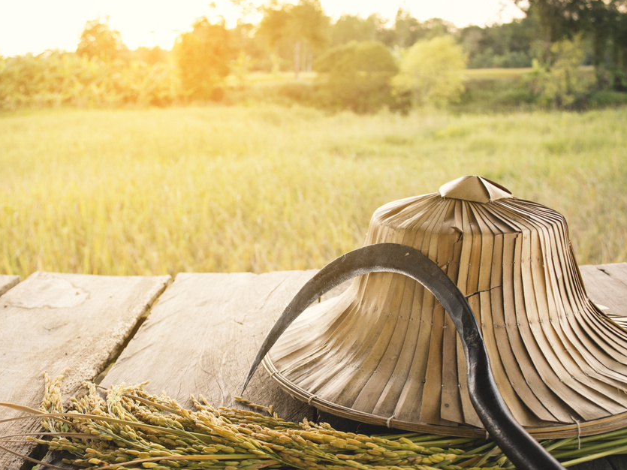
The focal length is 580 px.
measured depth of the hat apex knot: 21.2 inches.
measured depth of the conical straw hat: 20.5 inches.
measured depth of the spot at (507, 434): 16.0 inches.
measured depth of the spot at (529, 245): 20.1 inches.
